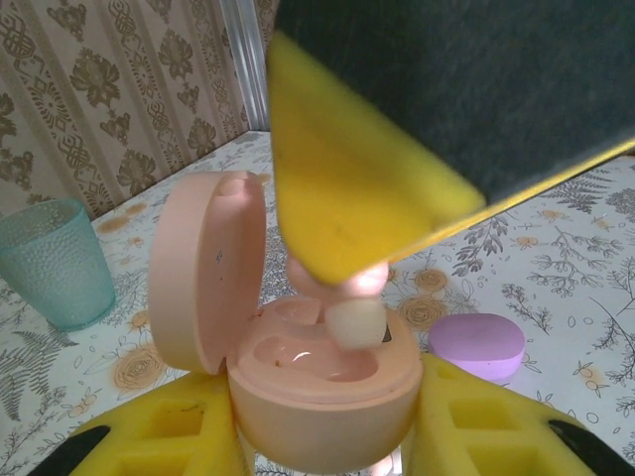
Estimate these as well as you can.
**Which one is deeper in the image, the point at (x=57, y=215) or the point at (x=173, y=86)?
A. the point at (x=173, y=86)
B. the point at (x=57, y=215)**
A. the point at (x=173, y=86)

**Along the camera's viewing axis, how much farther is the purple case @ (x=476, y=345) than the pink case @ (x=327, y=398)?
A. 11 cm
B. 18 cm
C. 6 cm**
B. 18 cm

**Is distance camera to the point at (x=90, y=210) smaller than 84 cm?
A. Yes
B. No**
A. Yes

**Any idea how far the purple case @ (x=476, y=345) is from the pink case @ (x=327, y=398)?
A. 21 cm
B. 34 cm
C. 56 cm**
A. 21 cm

